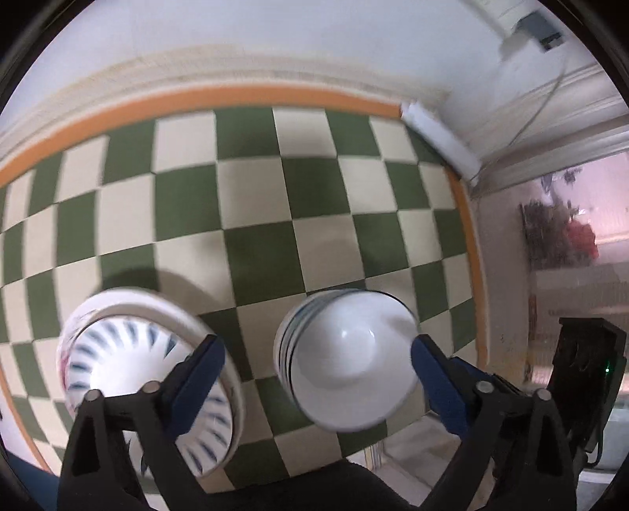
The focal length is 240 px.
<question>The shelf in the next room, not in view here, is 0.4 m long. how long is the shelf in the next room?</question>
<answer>The shelf is 0.4 m long.</answer>
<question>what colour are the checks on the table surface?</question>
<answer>They're green and off-white.</answer>
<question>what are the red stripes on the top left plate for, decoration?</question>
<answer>The marks on that plate are blue, not red.</answer>
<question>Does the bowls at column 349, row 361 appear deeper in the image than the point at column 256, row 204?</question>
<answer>no</answer>
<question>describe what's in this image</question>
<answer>A wide-angle view past dark gripper jaws shows stacked white bowls and a stack of plates on a checkered surface with an orange-brown edge, with a window off to the right.</answer>
